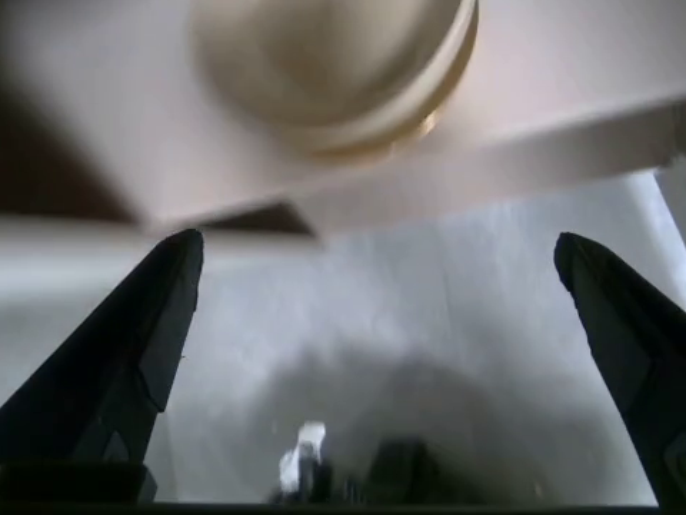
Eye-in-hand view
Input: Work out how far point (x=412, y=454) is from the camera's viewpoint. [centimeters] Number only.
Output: 70.0
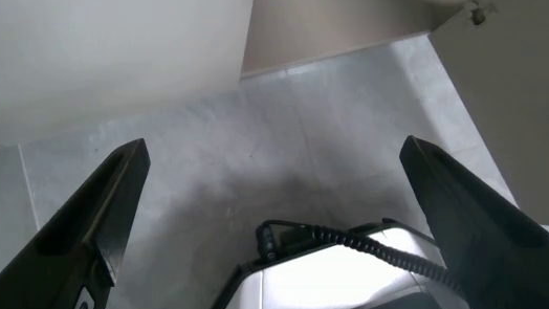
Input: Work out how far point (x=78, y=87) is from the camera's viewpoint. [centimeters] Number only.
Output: 38.5
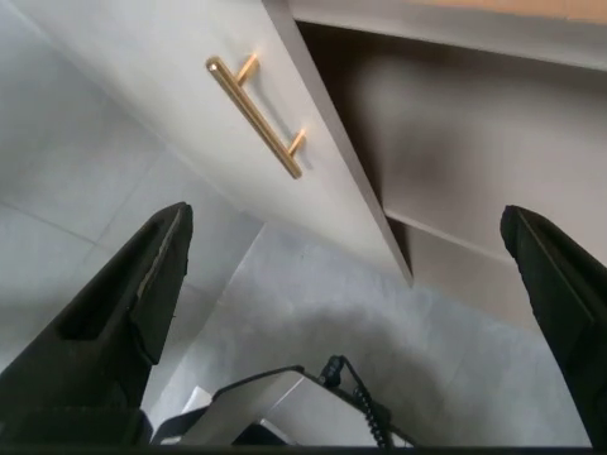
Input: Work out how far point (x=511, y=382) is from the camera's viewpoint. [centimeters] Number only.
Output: 74.5
